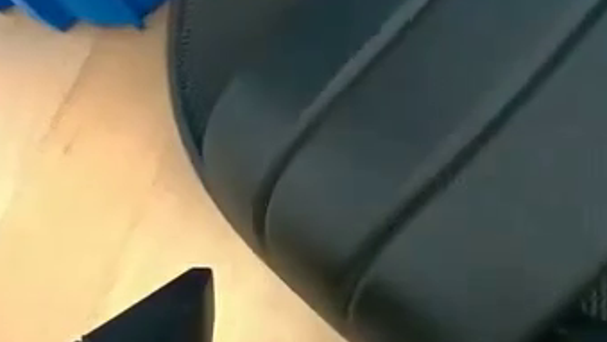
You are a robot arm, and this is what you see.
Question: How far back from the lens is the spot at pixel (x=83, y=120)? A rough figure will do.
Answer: 0.19 m

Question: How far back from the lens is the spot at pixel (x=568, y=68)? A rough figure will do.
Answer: 0.10 m

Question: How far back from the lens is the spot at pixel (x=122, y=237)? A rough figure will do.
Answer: 0.17 m

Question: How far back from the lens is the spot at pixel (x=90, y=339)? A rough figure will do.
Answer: 0.07 m

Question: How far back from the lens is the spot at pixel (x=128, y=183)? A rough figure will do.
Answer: 0.18 m

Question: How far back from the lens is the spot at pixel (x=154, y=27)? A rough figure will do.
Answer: 0.19 m

